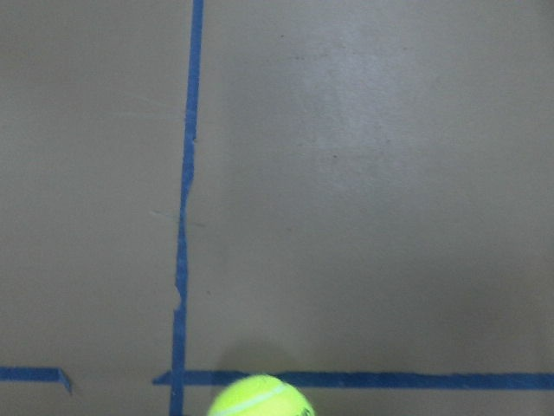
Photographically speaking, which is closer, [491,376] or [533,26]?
[491,376]

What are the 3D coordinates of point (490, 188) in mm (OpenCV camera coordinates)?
(153, -13, 288)

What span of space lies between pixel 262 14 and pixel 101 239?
235mm

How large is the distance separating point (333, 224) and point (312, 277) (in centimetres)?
4.2

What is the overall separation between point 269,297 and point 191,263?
6.6 centimetres

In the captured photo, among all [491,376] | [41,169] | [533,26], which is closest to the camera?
[491,376]

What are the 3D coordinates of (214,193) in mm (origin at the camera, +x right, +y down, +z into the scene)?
(-51, -10, 317)

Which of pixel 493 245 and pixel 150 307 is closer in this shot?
pixel 493 245

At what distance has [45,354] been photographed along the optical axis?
305 mm

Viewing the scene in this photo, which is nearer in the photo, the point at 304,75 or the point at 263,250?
the point at 263,250

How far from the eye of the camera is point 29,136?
0.354 m

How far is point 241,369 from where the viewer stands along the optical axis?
11.13 inches

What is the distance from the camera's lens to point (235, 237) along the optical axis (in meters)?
0.306

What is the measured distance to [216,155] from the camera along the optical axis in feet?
1.064

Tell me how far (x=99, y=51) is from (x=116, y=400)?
0.296 meters

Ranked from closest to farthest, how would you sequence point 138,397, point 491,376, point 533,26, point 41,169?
1. point 491,376
2. point 138,397
3. point 533,26
4. point 41,169

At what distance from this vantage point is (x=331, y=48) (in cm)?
33.2

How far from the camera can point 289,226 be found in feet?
0.991

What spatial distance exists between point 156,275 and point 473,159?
253 mm

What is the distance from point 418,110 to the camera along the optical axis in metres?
0.309

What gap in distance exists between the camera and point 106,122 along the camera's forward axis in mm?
346

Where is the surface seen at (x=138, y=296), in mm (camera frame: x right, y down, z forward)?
(-107, 69, 306)

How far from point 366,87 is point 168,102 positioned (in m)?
0.166
